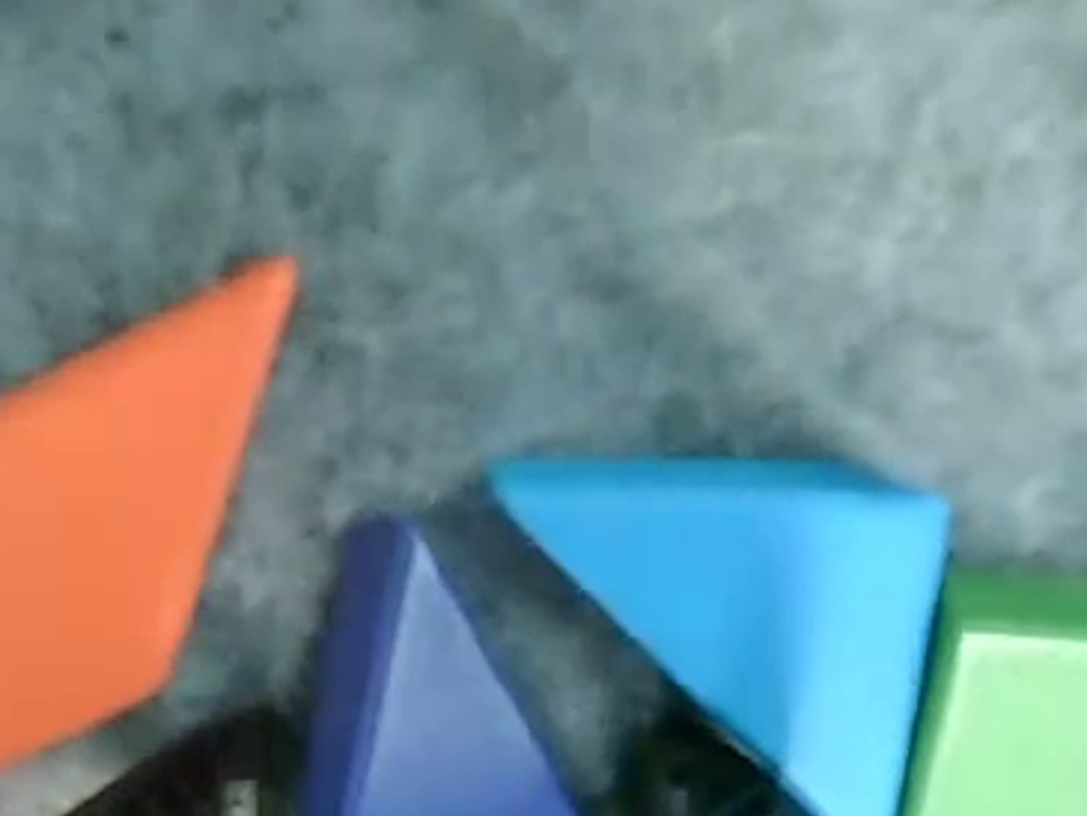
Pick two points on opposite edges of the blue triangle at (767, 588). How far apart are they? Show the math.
Physical size ≈ 2.2 cm
Edge pixels: (677, 681), (877, 477)
Size in the image = √((877 - 677)² + (681 - 477)²) = 286 px
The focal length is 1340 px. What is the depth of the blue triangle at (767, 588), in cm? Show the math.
Distance = focal length · physical size / size in the image = 1340 · 2.2 / 286 = 10.3 cm
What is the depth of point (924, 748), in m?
0.106
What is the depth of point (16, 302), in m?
0.102
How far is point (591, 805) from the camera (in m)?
0.119
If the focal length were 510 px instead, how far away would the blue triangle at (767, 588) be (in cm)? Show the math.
Distance = focal length · physical size / size in the image = 510 · 2.2 / 286 = 3.9 cm
